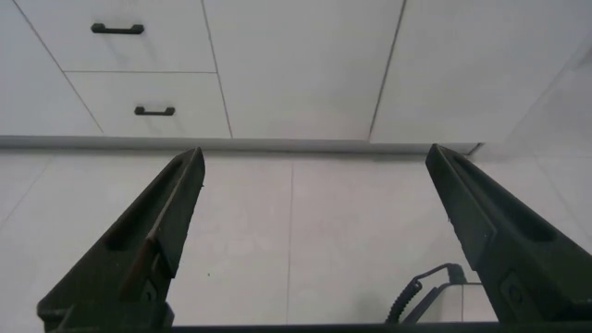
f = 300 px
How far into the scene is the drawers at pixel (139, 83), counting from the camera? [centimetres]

I'd estimate 72.2 cm.

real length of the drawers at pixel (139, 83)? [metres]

About 0.350 m.

